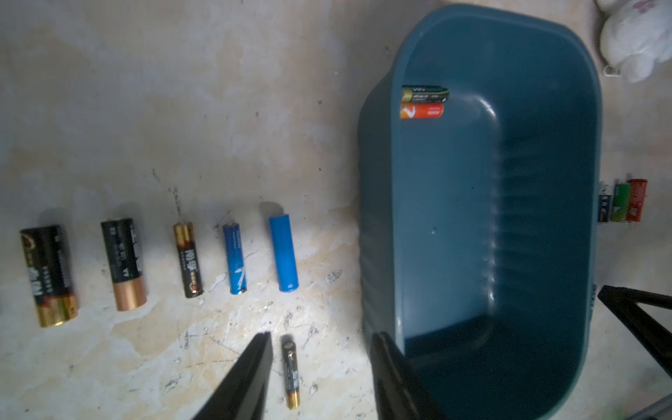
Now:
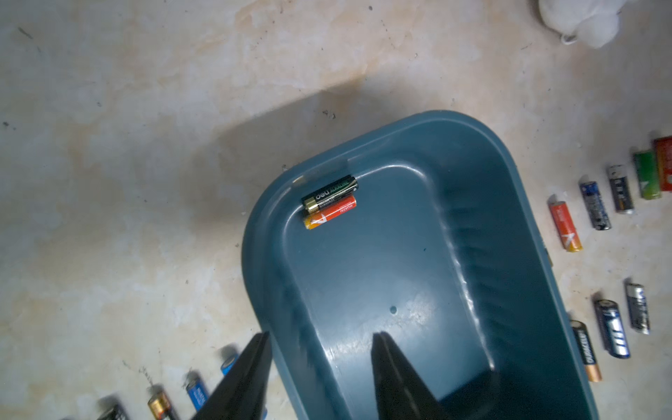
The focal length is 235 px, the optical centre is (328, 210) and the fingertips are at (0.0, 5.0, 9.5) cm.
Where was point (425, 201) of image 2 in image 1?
[486, 145]
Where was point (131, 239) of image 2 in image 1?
[211, 35]
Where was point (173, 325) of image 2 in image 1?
[226, 154]
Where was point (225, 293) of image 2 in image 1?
[292, 146]
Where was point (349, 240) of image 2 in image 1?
[421, 148]
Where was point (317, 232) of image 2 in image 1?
[403, 125]
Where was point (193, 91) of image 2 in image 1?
out of view
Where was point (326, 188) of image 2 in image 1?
[422, 86]
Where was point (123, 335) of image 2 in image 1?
[164, 140]
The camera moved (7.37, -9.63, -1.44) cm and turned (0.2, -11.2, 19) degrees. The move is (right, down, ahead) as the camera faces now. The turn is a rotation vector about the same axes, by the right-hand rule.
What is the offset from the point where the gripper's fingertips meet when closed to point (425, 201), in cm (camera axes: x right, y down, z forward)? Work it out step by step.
Same point in image 1: (486, 145)
Lens distortion: small
Corrected for the turn = (486, 145) rotated by (-0.2, 11.2, -19) degrees = (525, 72)
Shift in y = 72 − 201 = -129 px
Pixels from centre = 72 − 210 = -138 px
Depth = (focal length × move down − pixels from centre × move ahead) ÷ shift = (235 × (-9.63) − (-138) × (-1.44)) ÷ (-129) = (-2263.05 − 198.72) ÷ (-129) = -2461.77 ÷ (-129) = 19.1 cm
Right of the camera = (x − centre x) × depth ÷ focal length = (425 − 328) × 19.1 ÷ 235 = 7.9 cm
Down from the camera = (y − centre y) × depth ÷ focal length = (201 − 210) × 19.1 ÷ 235 = -0.7 cm
Offset = (right, down, depth) − fingertips = (7.9, -0.7, 19.1) − (0.0, 5.0, 9.5) = (7.9, -5.7, 9.6) cm
Between the fingers? no
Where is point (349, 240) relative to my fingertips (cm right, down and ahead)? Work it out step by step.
Same point in image 1: (421, 148)
Lens distortion: small
Corrected for the turn = (421, 148) rotated by (-0.2, 11.2, -19) degrees = (449, 106)
Shift in y = 106 − 240 = -134 px
Pixels from centre = 106 − 210 = -104 px
Depth = (focal length × move down − pixels from centre × move ahead) ÷ shift = (235 × (-9.63) − (-104) × (-1.44)) ÷ (-134) = (-2263.05 − 149.76) ÷ (-134) = -2412.81 ÷ (-134) = 18.0 cm
Right of the camera ≈ 1.6 cm
Down from the camera ≈ 2.1 cm
Offset = (right, down, depth) − fingertips = (1.6, 2.1, 18.0) − (0.0, 5.0, 9.5) = (1.6, -2.9, 8.5) cm
Between the fingers? no
